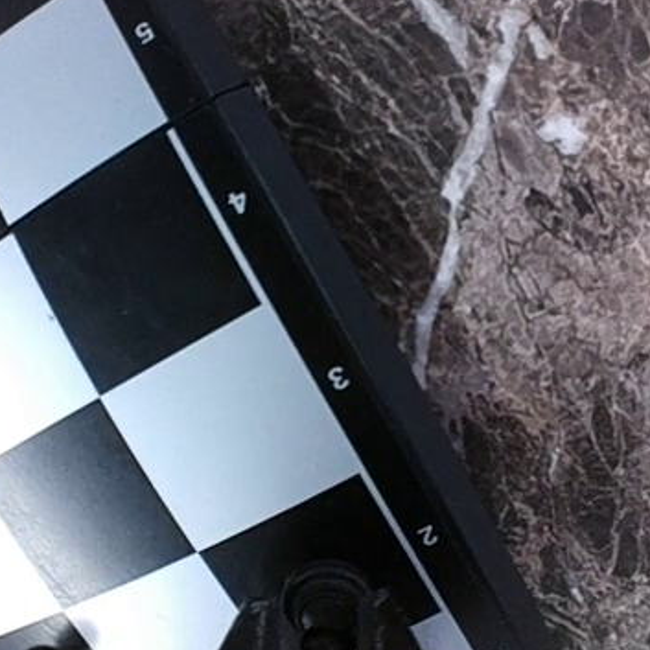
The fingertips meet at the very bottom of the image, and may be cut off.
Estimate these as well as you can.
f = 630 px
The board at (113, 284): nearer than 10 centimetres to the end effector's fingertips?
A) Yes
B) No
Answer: A
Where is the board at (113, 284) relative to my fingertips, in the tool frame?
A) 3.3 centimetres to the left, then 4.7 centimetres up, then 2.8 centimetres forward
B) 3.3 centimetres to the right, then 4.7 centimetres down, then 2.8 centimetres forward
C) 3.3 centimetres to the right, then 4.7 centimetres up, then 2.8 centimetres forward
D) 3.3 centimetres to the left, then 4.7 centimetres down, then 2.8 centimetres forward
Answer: A
